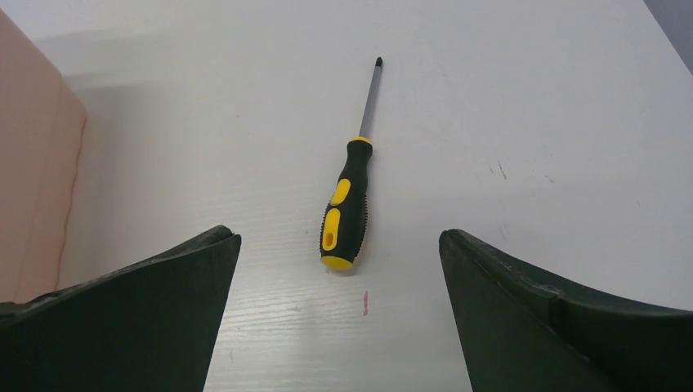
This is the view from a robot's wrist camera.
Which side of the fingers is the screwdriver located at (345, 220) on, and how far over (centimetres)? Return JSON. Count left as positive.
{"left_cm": -0.3}
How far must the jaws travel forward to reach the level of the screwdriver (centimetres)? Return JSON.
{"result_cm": 5.3}
